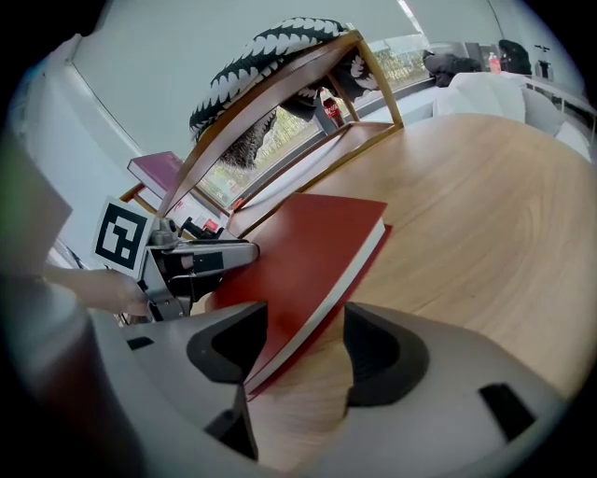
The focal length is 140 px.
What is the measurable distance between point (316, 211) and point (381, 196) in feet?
0.287

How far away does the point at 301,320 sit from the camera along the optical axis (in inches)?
3.86

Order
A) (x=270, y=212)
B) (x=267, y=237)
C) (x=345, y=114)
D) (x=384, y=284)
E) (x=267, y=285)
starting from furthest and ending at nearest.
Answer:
1. (x=345, y=114)
2. (x=270, y=212)
3. (x=267, y=237)
4. (x=267, y=285)
5. (x=384, y=284)

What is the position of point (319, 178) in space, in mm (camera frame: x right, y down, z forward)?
(37, -125, 299)

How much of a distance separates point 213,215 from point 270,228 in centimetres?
82.8

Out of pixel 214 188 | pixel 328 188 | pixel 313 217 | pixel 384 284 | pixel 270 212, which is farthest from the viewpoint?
pixel 214 188

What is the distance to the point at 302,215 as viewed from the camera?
7.11 inches

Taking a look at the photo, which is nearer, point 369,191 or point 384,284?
point 384,284

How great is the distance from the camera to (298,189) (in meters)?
0.318

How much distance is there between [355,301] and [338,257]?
0.043 m

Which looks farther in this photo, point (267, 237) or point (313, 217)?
point (267, 237)

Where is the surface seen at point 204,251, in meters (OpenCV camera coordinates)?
(-0.109, 0.018, 0.137)

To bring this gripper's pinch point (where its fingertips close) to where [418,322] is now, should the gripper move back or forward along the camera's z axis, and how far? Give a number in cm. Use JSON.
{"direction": "back", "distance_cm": 5.7}

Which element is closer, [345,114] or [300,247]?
[300,247]

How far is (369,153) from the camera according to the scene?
0.245 metres

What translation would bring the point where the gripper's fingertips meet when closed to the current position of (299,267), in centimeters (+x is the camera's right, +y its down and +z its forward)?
(0.4, -2.2, 2.5)

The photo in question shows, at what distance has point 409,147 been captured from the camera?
18.6 centimetres

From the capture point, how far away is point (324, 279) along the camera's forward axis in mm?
110

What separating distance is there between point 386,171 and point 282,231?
18.2 cm

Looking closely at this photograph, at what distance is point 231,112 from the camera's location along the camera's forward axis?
0.605 ft

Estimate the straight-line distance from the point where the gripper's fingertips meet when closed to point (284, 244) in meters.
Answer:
0.074

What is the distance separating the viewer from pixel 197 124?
187 mm

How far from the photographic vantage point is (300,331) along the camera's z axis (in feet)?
0.317

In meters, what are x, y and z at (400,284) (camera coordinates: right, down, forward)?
(0.080, 0.040, 0.098)

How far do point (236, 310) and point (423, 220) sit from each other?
17.4 cm

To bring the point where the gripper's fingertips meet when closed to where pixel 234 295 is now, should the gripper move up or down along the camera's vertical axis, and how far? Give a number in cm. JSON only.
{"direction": "down", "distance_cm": 2.4}

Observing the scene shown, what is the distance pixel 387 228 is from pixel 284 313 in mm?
131
